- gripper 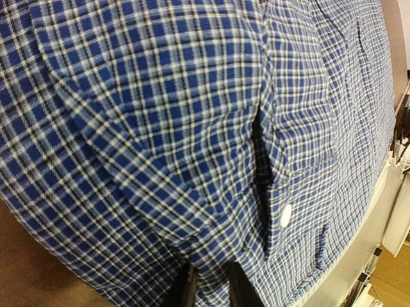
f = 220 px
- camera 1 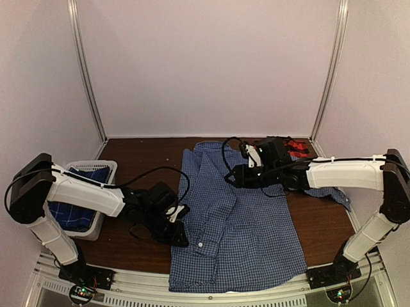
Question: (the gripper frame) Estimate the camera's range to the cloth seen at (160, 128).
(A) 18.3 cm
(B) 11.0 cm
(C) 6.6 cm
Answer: C

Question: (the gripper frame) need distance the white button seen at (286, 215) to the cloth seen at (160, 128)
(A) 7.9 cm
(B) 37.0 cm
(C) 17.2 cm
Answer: A

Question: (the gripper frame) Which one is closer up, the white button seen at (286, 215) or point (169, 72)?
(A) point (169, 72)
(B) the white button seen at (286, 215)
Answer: A

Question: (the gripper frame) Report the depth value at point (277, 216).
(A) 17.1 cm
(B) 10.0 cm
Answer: B

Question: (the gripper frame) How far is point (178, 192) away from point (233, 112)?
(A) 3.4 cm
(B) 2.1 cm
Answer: A

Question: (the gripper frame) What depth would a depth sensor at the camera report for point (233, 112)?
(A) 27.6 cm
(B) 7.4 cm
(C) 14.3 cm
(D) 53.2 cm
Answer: B

